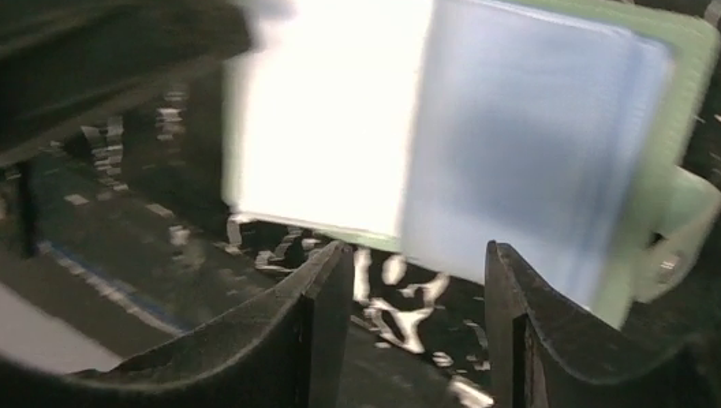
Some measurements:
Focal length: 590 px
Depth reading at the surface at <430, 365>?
247 millimetres
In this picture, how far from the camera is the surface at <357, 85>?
201 millimetres
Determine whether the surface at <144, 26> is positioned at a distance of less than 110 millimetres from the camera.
no
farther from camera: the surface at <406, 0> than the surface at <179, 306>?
no
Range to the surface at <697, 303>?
174 millimetres
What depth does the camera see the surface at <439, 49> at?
184 millimetres
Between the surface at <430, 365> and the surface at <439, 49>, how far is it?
132 millimetres
